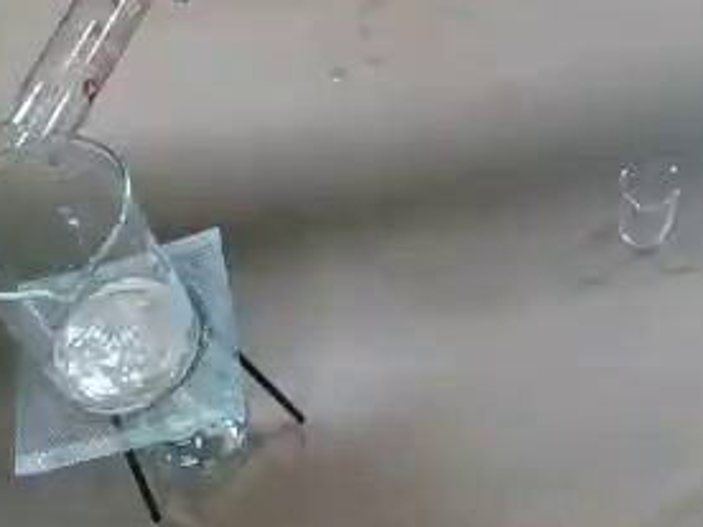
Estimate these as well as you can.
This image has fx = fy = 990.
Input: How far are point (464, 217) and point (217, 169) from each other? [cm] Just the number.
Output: 20.2
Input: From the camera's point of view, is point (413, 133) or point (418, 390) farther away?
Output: point (413, 133)
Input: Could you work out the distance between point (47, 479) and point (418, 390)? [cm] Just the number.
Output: 25.4
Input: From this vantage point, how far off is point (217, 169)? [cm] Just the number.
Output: 77.6
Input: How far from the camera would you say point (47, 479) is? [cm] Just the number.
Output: 64.6
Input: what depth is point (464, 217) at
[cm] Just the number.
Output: 70.7
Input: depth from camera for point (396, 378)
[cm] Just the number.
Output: 64.3
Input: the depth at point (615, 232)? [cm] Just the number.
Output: 67.7
